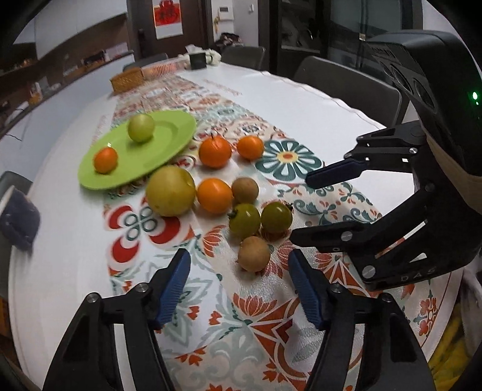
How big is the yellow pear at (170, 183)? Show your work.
Real size ≈ 4.9 cm
Opposite edges: (170, 164), (170, 217)
Size in pixels = 217 - 164 = 53 px
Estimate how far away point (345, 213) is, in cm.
17.8
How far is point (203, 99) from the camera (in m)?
0.401
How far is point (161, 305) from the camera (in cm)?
6.7
